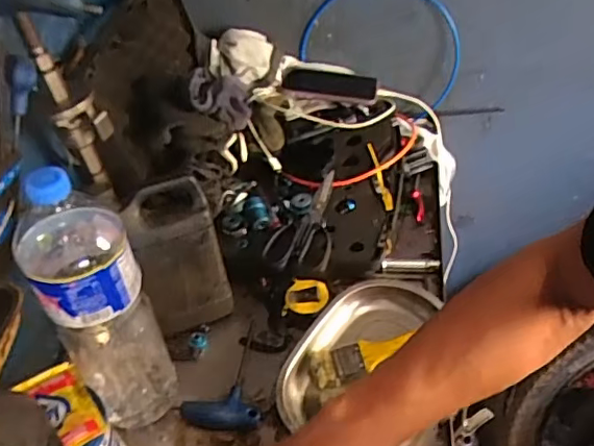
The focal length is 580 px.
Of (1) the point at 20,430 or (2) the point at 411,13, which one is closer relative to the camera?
(1) the point at 20,430

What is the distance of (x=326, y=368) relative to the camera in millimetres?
629

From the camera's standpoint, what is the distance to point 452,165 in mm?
915

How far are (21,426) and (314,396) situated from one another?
1.073 ft

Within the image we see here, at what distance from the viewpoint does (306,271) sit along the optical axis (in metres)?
0.72

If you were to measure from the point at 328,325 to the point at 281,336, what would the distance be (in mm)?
62

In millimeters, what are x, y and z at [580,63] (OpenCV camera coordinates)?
(487, -273, 995)

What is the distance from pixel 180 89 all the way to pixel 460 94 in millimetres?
472

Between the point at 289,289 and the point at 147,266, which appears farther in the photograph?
the point at 289,289

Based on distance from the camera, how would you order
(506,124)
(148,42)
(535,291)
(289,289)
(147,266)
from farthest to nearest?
(506,124), (148,42), (289,289), (147,266), (535,291)

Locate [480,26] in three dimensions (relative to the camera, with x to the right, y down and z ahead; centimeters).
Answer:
(27.5, -29.2, 87.2)

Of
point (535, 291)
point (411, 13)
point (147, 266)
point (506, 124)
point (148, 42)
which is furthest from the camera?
point (506, 124)

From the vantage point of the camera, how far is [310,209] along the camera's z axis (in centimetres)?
76.0

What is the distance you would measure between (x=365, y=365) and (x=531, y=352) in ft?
0.72

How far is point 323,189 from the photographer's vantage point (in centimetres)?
77.4

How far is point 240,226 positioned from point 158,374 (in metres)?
0.22

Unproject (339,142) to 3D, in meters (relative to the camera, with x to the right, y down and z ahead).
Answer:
(0.063, -0.118, 0.861)

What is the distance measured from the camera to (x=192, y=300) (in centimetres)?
68.6

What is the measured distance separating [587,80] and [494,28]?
9.85 inches

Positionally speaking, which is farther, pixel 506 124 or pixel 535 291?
pixel 506 124

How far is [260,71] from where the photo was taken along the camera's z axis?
901 mm

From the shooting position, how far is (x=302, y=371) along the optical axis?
65.6cm

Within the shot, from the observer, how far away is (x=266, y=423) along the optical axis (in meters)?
0.61
